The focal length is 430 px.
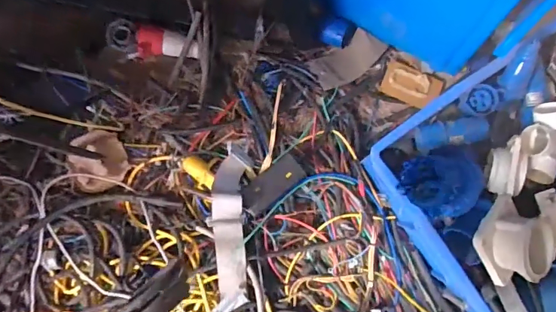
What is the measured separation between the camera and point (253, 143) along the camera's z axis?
84.8 centimetres

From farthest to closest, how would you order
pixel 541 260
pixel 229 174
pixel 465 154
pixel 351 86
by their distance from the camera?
1. pixel 351 86
2. pixel 229 174
3. pixel 465 154
4. pixel 541 260

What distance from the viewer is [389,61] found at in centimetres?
91.3

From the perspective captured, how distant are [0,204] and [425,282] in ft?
2.712

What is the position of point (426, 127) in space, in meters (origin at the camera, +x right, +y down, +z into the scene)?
(0.245, -0.047, 0.685)

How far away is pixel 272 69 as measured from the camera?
34.17 inches

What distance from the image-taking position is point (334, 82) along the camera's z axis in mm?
890

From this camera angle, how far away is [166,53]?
89.7 centimetres

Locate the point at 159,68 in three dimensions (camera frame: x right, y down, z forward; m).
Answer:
(-0.235, -0.177, 0.906)

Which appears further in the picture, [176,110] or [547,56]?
[176,110]

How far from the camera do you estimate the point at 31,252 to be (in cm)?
86.3

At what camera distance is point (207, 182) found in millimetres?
808

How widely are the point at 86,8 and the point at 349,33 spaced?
1.803ft

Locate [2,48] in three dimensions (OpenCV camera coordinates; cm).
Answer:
(-54.5, -21.5, 93.9)

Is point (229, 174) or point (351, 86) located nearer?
point (229, 174)

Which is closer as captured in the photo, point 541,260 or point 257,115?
point 541,260

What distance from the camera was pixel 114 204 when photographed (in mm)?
868

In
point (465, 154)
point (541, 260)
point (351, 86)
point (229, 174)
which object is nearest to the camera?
point (541, 260)

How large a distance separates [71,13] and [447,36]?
0.755 metres

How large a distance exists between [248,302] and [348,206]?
25.5cm

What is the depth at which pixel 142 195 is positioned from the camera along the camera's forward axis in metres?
0.848

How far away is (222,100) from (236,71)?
0.212ft

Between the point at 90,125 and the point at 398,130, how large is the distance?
600mm
